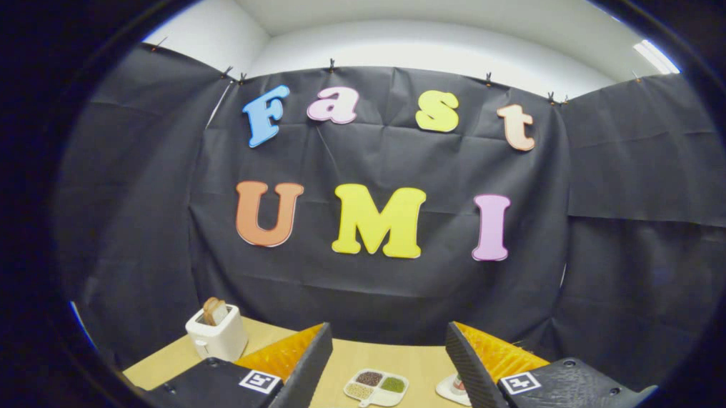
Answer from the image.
Prompt: Guess how far the small white dish seen at [453, 389] is from the lens. I need it in millimetres. A rough figure will do.
Response: 380

Prompt: Judging from the image, how far is the small divided dish seen at [376, 387] from the small white dish seen at [453, 389] (millimetres)? A rough figure will do.
Response: 216

Prompt: hey which is further back, the point at [537, 96] or the small divided dish seen at [376, 387]
Response: point at [537, 96]

Prompt: Is the point at [509, 222] in excess of 600 millimetres from the lens? Reply YES or NO.
Response: YES.

Prompt: If you measured straight from the point at [227, 293] to the point at [542, 351] with a ruler, what would you get (millimetres)? A rough figure will do.
Response: 1515

Prompt: Could you check which is nearer to the camera, the point at [252, 138] or the point at [504, 269]?
Response: point at [504, 269]

Prompt: From the camera, how far is the point at [227, 293] (millimetres)? A rough figure will do.
Response: 853

